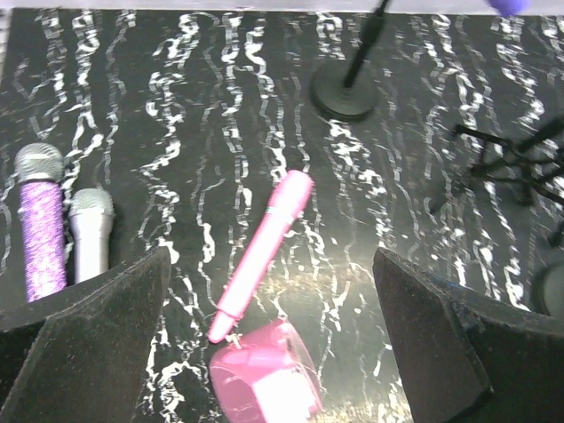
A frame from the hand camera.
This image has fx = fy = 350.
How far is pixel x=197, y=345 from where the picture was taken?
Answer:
41.2 centimetres
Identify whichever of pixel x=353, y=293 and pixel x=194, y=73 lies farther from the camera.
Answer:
pixel x=194, y=73
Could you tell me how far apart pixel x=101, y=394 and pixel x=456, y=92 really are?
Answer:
65.2 centimetres
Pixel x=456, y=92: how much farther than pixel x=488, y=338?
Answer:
51.5 centimetres
